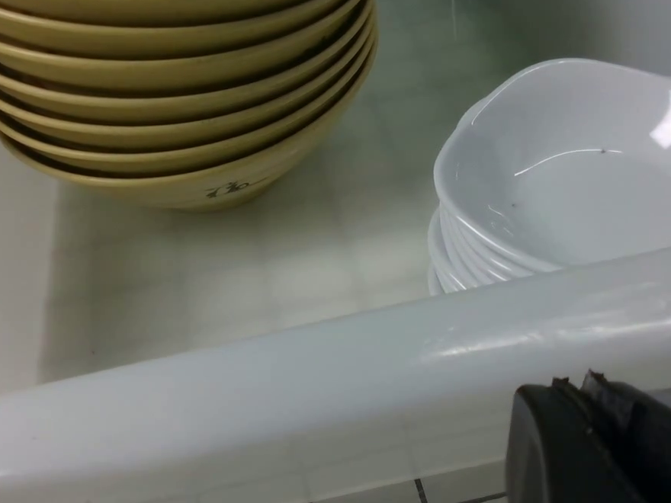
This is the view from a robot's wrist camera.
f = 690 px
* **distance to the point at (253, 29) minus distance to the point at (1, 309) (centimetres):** -5.5
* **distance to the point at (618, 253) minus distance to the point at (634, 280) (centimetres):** 9.1
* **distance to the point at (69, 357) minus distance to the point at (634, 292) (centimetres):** 17.3
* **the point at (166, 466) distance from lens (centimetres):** 16.6
